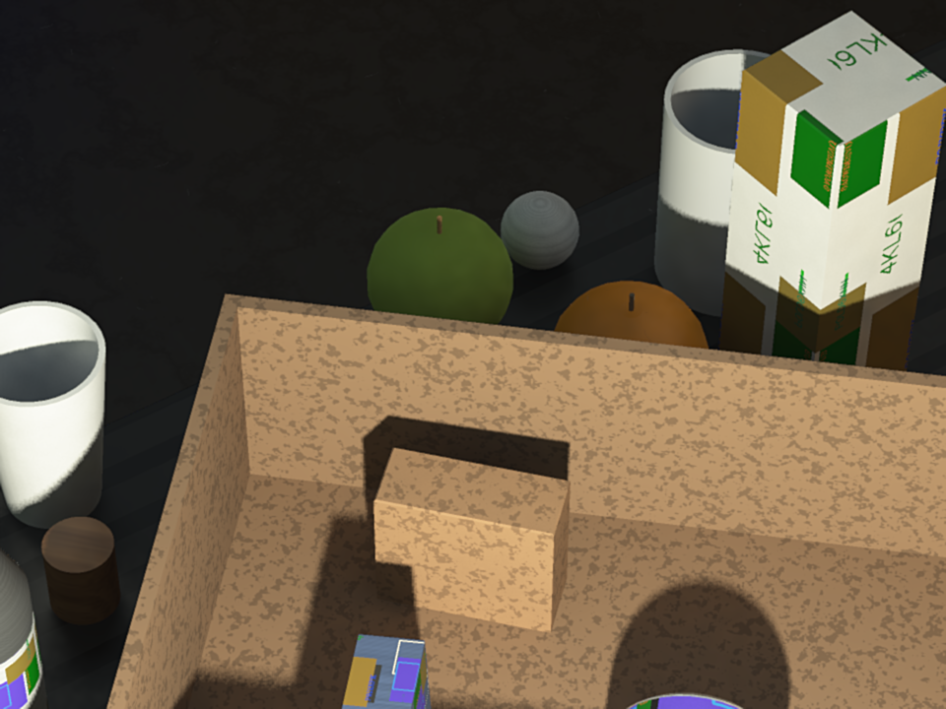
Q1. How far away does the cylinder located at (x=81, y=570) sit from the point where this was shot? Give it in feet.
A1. Roughly 4.8 feet

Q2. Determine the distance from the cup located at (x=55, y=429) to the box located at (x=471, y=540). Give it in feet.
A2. Roughly 0.6 feet

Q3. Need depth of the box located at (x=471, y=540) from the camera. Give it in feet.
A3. Roughly 4.7 feet

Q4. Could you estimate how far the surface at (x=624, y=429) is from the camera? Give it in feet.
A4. Roughly 4.8 feet

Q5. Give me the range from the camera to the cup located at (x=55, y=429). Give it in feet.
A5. Roughly 4.8 feet

